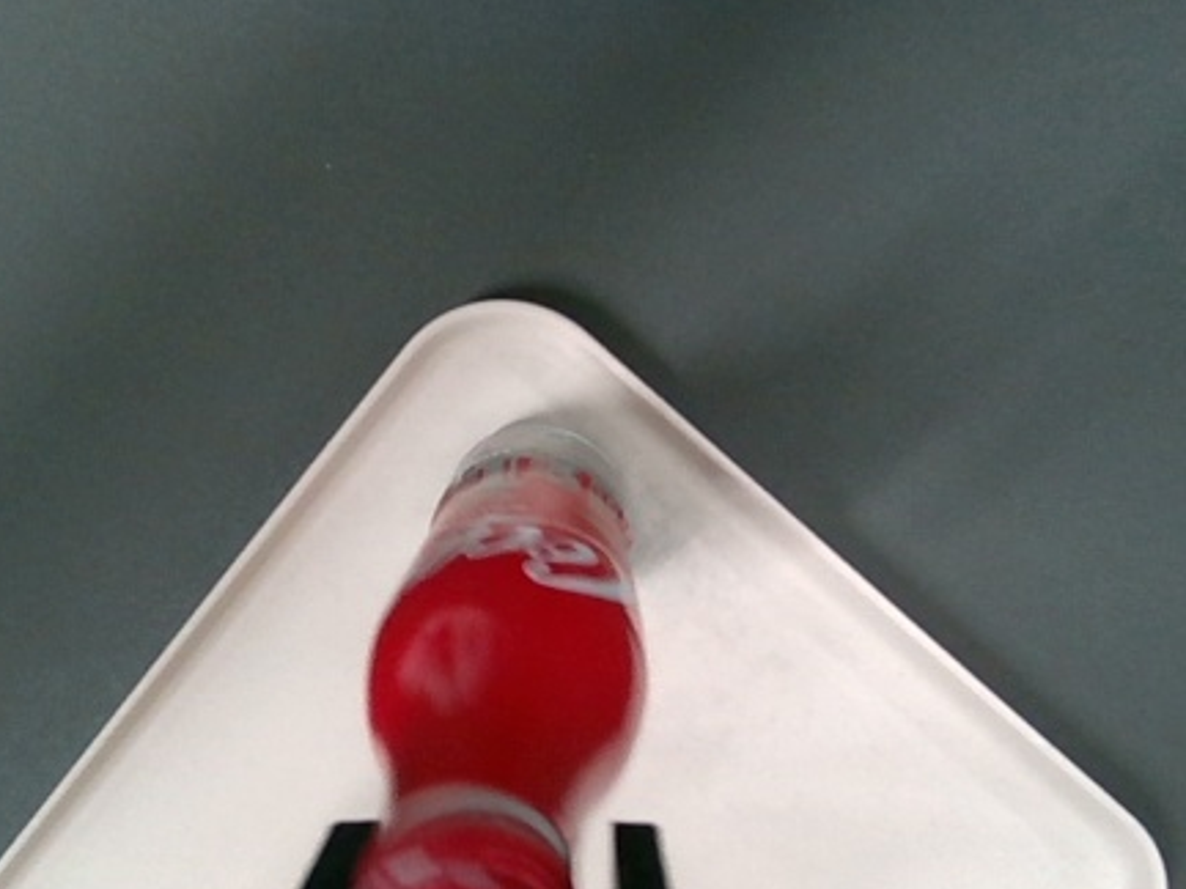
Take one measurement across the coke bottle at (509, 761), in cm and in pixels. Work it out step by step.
Actual size: about 3.7 cm
Edge pixels: (376, 747), (613, 773)
Size in pixels = sqrt((613 - 376)^2 + (773 - 747)^2) = 238 px
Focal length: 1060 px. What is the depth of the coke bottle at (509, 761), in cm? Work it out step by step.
Distance = focal length * actual size / size in pixels = 1060 * 3.7 / 238 = 16.5 cm
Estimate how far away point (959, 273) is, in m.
0.270
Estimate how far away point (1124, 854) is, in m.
0.294
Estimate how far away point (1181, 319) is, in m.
0.266
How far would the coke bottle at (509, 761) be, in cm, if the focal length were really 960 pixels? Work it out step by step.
Distance = focal length * actual size / size in pixels = 960 * 3.7 / 238 = 14.9 cm
